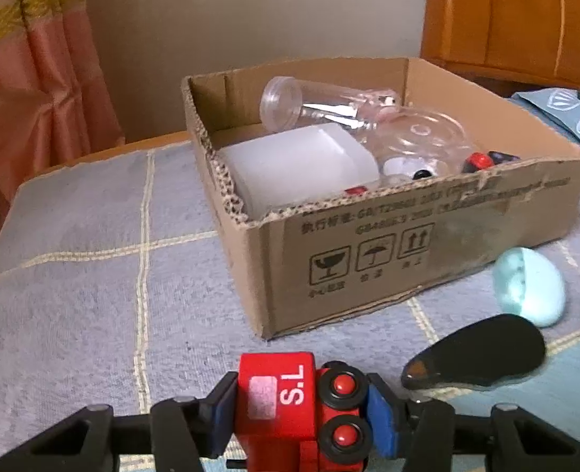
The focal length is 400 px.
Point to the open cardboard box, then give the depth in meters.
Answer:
(415, 244), 0.194 meters

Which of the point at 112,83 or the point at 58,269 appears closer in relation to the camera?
the point at 58,269

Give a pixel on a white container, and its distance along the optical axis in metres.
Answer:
[298, 165], 0.225 metres

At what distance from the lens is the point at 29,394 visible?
6.53 inches

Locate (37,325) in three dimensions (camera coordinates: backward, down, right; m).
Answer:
(-0.203, 0.049, -0.156)

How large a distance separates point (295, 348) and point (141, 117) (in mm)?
815

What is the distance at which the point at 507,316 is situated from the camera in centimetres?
19.5

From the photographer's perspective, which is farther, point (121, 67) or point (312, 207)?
point (121, 67)

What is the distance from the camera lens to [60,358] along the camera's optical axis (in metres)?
0.187

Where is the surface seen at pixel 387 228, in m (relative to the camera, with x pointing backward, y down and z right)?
(-0.179, -0.004, 0.045)

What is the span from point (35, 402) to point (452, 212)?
24.0 centimetres

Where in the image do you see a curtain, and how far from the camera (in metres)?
[22, 64], 0.419 metres

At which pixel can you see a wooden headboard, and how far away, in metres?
[563,21], 0.717 metres

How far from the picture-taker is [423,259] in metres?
0.205

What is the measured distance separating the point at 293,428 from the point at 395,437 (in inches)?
1.58

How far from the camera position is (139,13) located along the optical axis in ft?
2.303

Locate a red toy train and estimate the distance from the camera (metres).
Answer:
(295,417), 0.124 metres

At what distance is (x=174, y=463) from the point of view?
66 millimetres

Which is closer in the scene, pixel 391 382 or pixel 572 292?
pixel 391 382

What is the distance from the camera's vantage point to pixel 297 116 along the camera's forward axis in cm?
33.9

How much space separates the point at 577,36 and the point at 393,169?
96.5cm

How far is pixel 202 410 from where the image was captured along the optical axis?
0.332 feet
